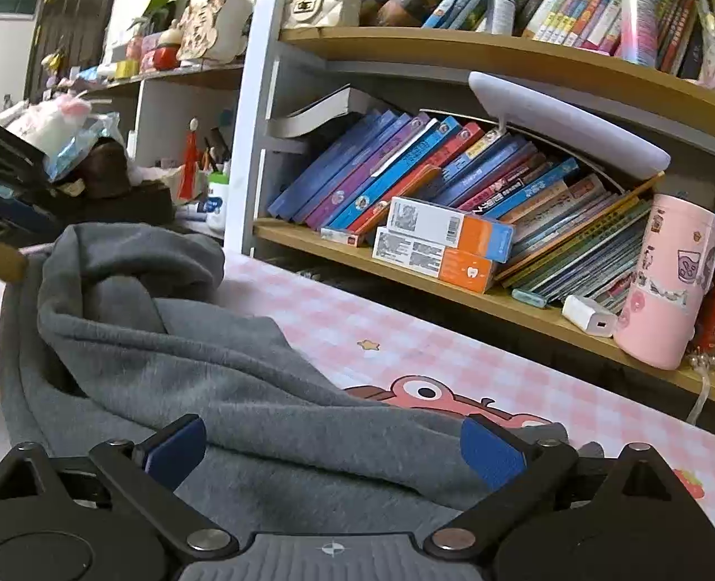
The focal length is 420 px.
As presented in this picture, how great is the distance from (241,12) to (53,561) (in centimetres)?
66.7

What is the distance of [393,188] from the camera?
1.709 ft

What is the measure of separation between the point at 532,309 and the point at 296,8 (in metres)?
0.47

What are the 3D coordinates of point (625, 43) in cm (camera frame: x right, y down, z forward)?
(28.9, -26.8, 31.7)

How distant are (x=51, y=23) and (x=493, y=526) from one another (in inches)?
103.24

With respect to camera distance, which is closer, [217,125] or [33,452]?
[33,452]

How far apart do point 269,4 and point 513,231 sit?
0.43m

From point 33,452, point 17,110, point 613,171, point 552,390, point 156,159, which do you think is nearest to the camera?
point 33,452

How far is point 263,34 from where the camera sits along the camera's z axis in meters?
0.47

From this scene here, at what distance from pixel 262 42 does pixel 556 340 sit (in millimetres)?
508

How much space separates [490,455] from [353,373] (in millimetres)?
199

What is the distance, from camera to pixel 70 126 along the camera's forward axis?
0.53m

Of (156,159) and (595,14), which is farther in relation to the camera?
(156,159)

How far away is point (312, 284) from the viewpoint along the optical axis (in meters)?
0.48

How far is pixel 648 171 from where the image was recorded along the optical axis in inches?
12.30

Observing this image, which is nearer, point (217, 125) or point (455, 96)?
point (455, 96)

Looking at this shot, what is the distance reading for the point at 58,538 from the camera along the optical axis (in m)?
0.04

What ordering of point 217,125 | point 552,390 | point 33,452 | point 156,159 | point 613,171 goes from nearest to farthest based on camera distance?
point 33,452, point 552,390, point 613,171, point 156,159, point 217,125

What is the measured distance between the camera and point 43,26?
1491 mm

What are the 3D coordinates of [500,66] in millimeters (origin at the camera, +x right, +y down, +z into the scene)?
(170, -264, 418)

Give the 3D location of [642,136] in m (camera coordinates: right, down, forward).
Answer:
(0.353, -0.195, 0.402)

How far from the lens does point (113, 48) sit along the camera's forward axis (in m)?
1.03

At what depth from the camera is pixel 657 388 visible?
1.126ft
